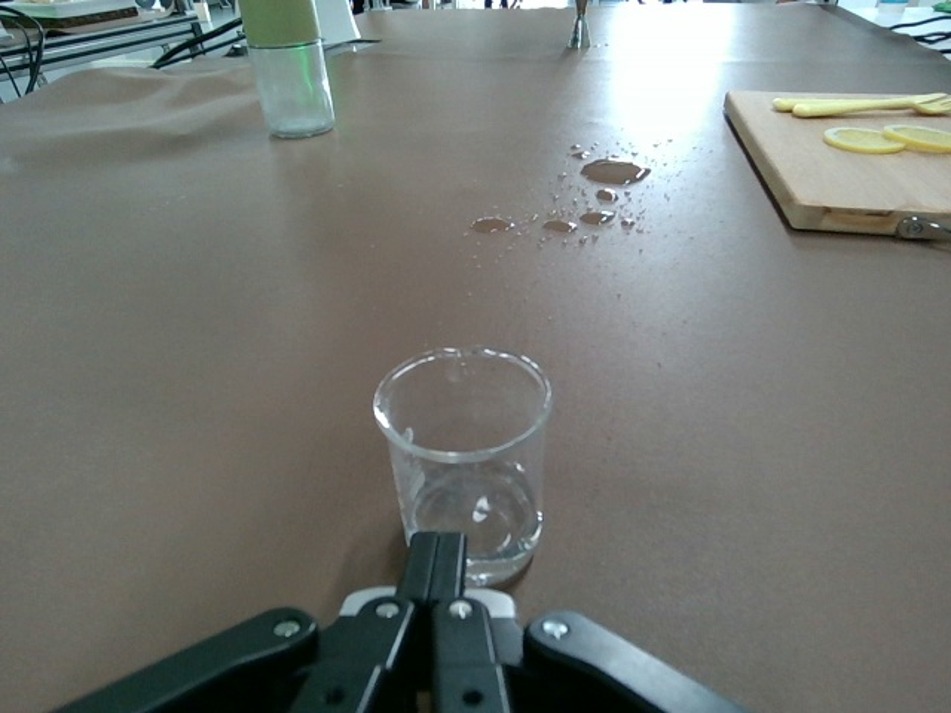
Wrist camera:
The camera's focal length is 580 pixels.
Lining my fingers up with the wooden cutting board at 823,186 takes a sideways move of 24.6 cm right.
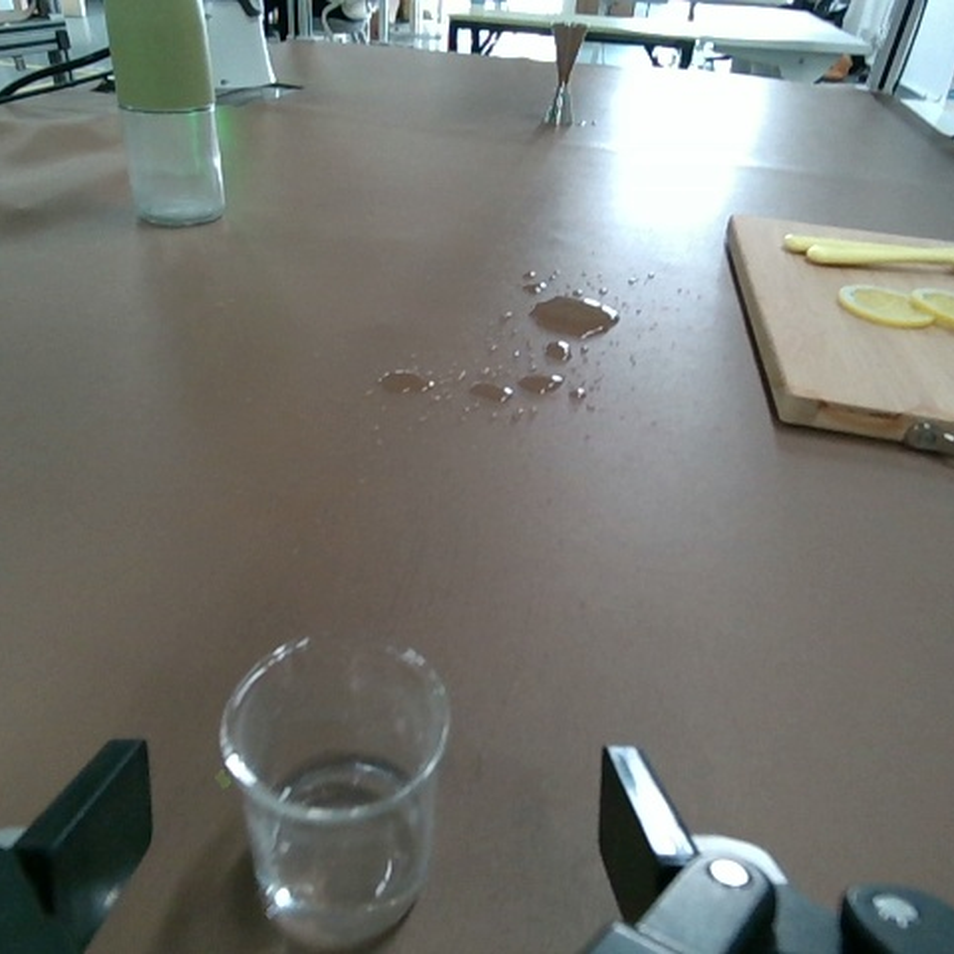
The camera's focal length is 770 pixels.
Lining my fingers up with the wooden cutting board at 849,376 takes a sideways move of 23.5 cm right.
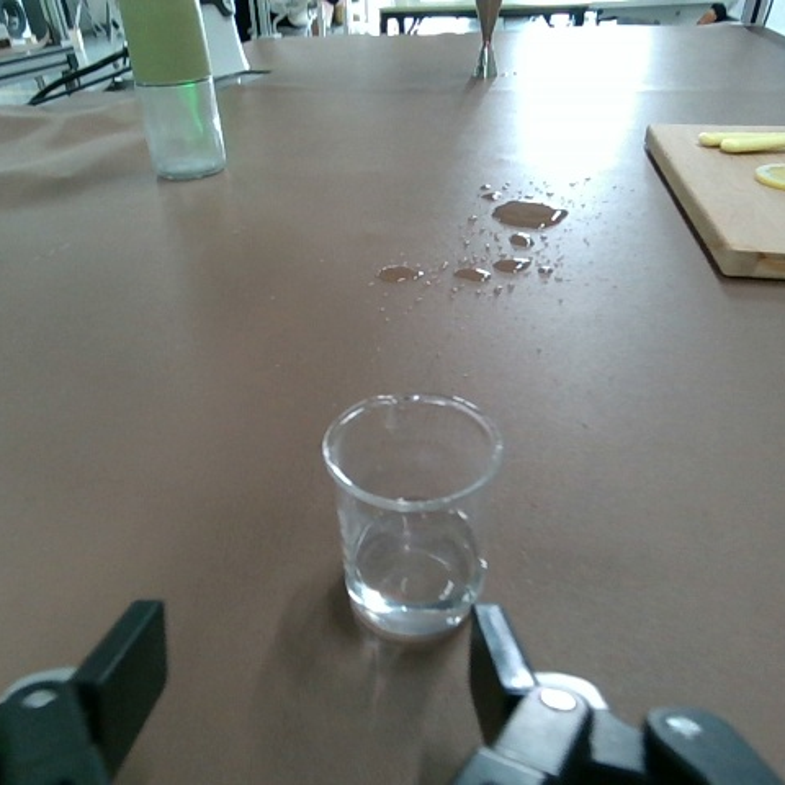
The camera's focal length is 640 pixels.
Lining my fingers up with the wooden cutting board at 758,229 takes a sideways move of 26.1 cm right.
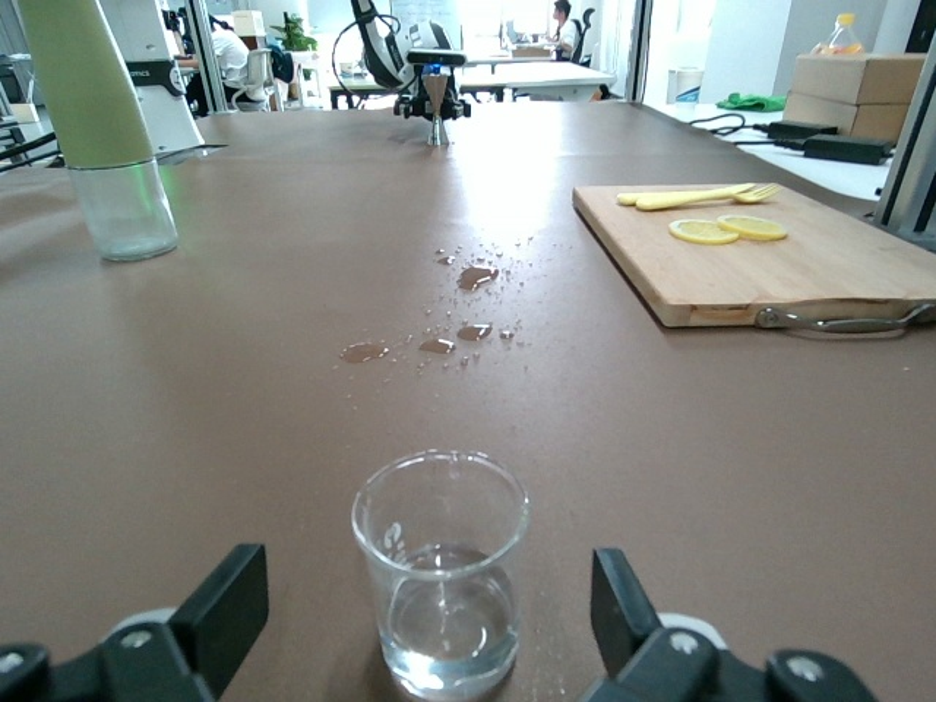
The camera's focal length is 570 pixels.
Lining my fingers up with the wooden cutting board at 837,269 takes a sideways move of 28.2 cm right.
